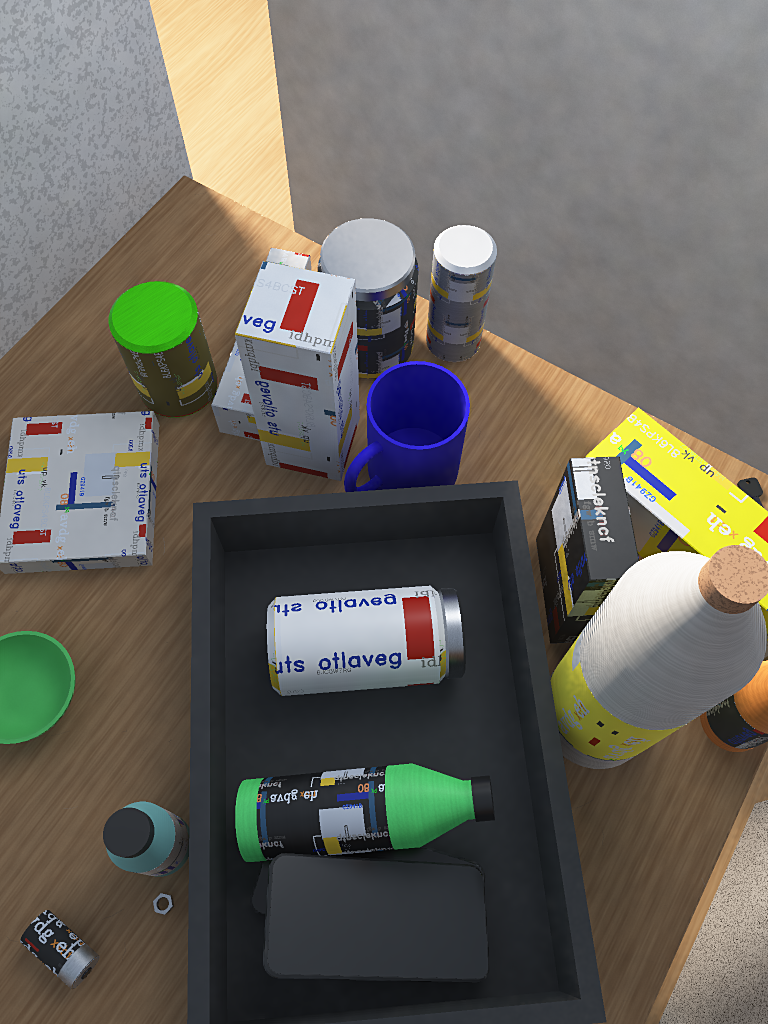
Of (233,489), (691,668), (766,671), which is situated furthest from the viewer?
(233,489)

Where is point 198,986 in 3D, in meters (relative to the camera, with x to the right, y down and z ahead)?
(-0.117, 0.299, 0.552)

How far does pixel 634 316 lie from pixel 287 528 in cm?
52.9

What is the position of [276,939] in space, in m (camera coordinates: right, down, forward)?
(-0.070, 0.278, 0.570)

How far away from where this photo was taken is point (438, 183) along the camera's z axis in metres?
1.021

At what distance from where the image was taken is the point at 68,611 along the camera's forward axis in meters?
0.734

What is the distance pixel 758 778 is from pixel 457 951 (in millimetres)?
1138

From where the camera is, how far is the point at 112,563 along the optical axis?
2.431 feet

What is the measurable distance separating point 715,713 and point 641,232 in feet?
1.661

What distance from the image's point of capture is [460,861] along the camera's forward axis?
64.4 centimetres

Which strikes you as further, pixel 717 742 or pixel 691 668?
pixel 717 742

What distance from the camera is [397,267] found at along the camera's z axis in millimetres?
728

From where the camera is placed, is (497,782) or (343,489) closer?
(497,782)

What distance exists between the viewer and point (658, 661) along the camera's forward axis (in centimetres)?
46.6

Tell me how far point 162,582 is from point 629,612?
419mm

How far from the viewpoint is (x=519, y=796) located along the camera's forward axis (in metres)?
0.671

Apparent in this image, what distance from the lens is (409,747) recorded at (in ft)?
2.250
